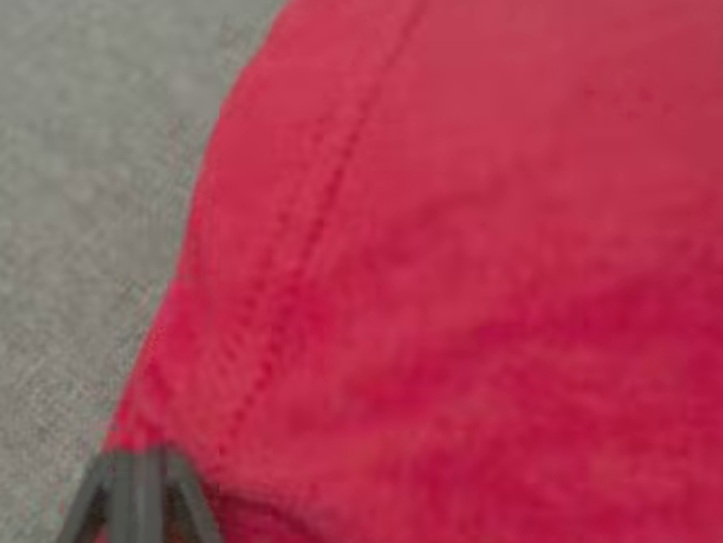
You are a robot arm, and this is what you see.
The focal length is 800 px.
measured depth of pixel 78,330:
11.7 centimetres
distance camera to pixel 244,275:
11.5 centimetres
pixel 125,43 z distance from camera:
15.0 centimetres
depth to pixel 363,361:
10.8 centimetres
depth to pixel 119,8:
15.5 centimetres
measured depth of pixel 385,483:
10.0 centimetres
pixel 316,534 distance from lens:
10.0 centimetres
